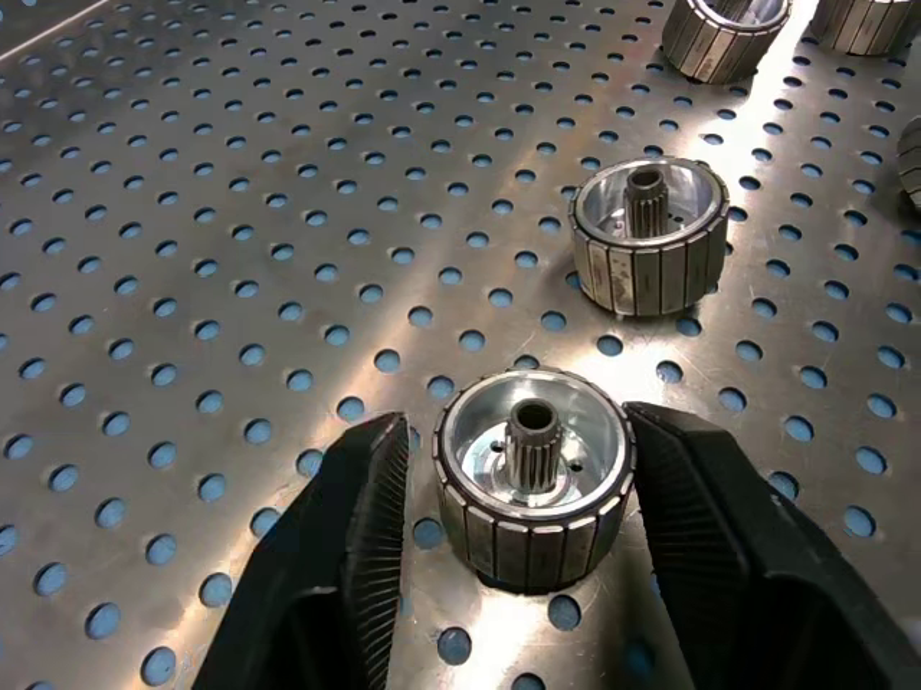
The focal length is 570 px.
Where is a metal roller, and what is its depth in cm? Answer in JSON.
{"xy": [533, 476], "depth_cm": 9.8}
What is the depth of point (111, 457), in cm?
12.6
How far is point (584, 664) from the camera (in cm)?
10.0
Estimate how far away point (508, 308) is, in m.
0.15
